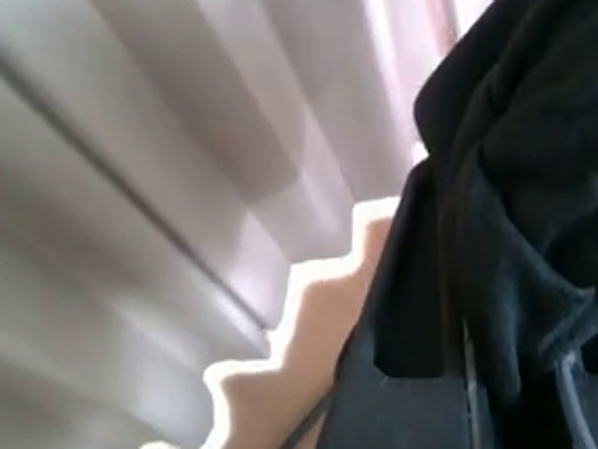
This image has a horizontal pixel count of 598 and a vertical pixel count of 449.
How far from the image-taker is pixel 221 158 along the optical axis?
3.517 feet

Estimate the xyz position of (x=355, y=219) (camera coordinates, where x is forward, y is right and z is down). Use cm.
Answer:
(144.8, 12.2, -1.2)

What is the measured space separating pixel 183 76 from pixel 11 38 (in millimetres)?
232

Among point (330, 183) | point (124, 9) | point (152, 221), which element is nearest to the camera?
point (124, 9)

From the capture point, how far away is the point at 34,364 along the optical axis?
1.035 metres

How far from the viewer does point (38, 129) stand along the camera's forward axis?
80.5 centimetres

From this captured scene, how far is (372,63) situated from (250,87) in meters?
0.277

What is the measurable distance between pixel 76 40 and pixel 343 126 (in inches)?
22.00

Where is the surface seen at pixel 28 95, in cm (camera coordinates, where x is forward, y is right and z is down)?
(77.3, -27.4, -13.5)

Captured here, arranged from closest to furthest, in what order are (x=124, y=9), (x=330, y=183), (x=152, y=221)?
1. (x=124, y=9)
2. (x=152, y=221)
3. (x=330, y=183)

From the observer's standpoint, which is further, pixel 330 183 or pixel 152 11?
pixel 330 183

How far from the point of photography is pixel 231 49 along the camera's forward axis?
936 mm

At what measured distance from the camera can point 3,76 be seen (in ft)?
2.437

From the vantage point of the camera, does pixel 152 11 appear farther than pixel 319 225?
No

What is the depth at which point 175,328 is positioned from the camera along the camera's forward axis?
1.196 meters

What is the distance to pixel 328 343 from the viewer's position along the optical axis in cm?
139.0

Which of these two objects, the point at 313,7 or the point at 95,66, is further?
the point at 313,7

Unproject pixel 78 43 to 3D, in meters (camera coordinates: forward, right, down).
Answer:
(0.785, -0.230, -0.196)

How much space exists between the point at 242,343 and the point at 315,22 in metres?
0.635

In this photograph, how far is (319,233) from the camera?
1394mm

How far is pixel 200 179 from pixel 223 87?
155 mm

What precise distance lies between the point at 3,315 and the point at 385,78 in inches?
27.72

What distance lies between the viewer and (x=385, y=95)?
1.269 m
